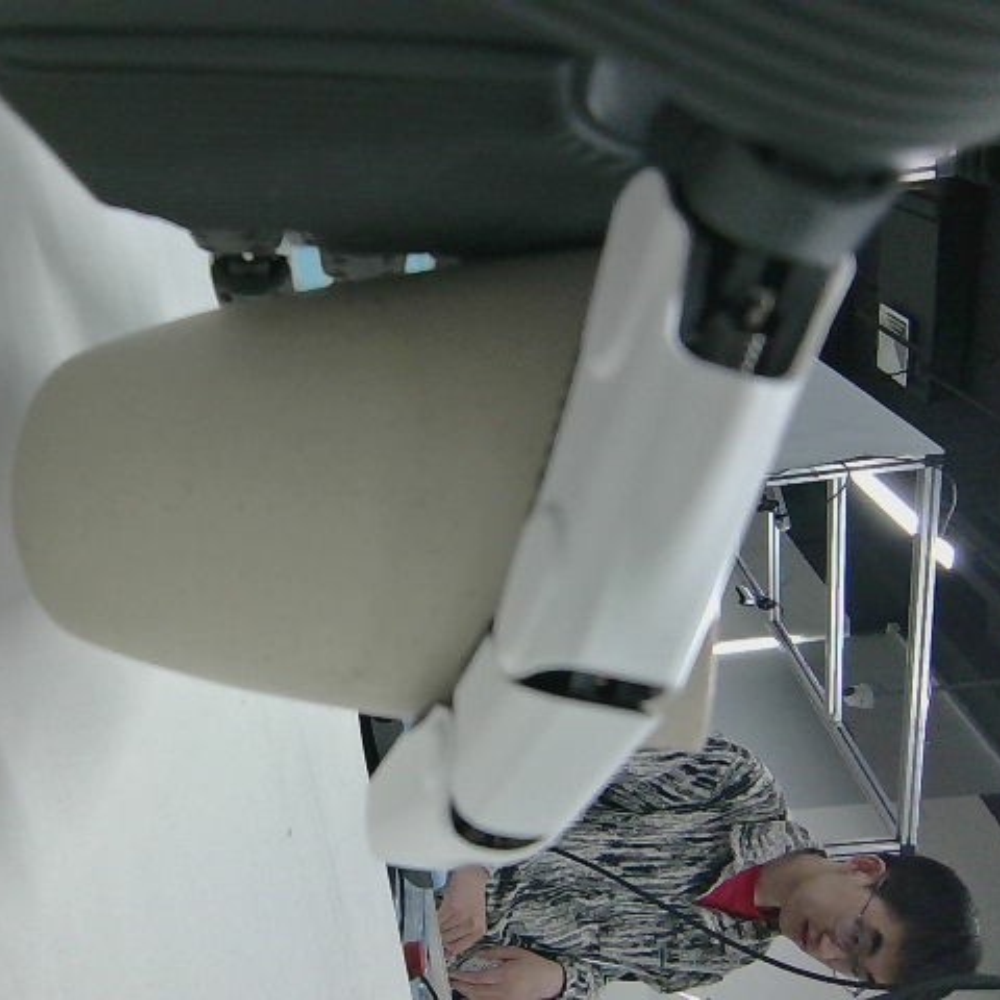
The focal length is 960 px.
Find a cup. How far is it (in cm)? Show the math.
Position in the image: (298, 501)
Endpoints: (237, 684), (321, 293)
Size in the image = sqrt((321 - 237)^2 + (684 - 293)^2) = 400 px
Real size ≈ 5.3 cm
Depth = focal length * real size / size in the image = 960 * 5.3 / 400 = 12.7 cm
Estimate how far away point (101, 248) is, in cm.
25.1
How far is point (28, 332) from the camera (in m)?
0.205
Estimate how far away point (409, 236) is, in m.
0.103
